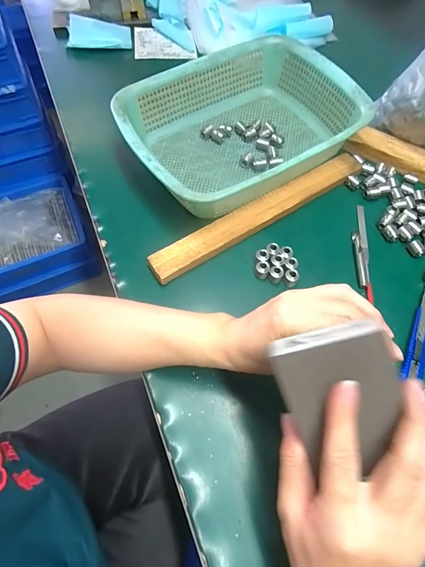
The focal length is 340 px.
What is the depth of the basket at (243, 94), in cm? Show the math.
Edges: (147, 168), (343, 70)
Actual size ≈ 29.5 cm
Apparent size = sqrt((343 - 147)^2 + (168 - 70)^2) = 219 px
Depth = focal length * actual size / apparent size = 340 * 29.5 / 219 = 45.8 cm
